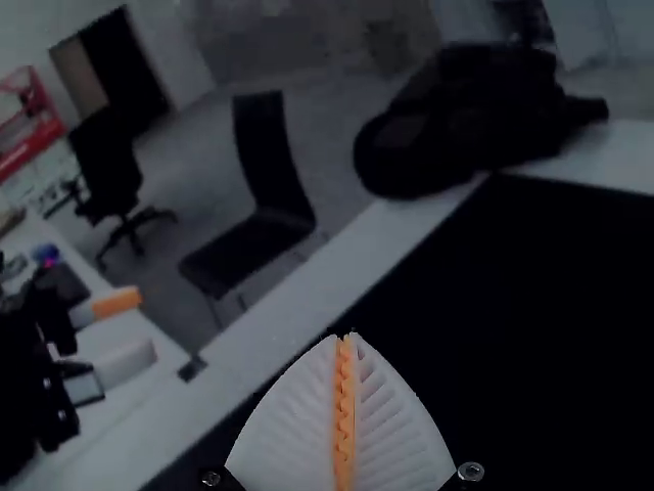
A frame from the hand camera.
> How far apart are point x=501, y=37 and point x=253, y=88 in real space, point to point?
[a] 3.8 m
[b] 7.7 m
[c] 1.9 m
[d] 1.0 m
a
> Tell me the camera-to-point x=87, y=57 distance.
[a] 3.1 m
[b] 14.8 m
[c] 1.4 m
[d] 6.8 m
d
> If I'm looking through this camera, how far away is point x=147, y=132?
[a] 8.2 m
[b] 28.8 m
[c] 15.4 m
a
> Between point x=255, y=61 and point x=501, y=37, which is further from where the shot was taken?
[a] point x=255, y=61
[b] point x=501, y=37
a
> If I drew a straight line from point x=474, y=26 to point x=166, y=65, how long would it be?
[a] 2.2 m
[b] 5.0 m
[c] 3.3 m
b
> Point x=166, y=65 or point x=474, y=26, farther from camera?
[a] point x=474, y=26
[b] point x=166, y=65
b
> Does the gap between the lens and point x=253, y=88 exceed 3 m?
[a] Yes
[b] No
a
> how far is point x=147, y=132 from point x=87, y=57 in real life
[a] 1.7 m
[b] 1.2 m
a
